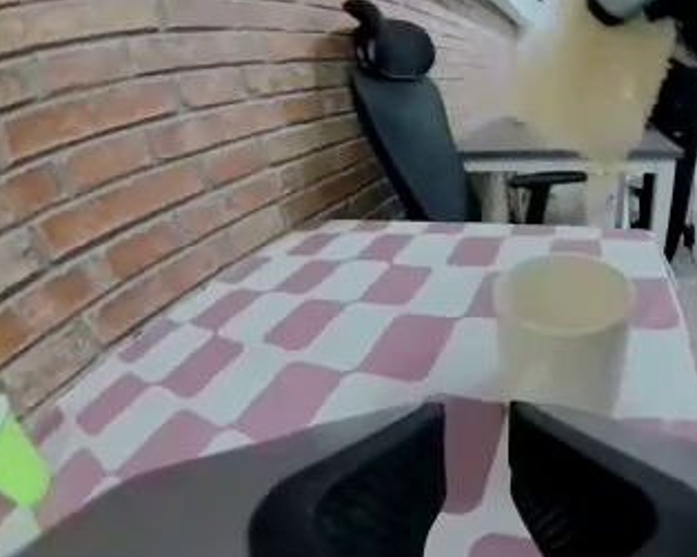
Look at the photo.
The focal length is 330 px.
How far is the sponge seen at [573, 78] from where the picture was taken? I need it in cm. Round it. Number only.

12

In terms of distance to the camera, which is greater: the spot at pixel [349, 242] or the spot at pixel [294, 385]?

spot at pixel [349, 242]

What's the camera's distance to the spot at pixel [487, 163]? I need it in cm. Round it. Number only.

98

Quick one: depth of the spot at pixel [687, 380]? I need it in cm. Round it. Number only.

16

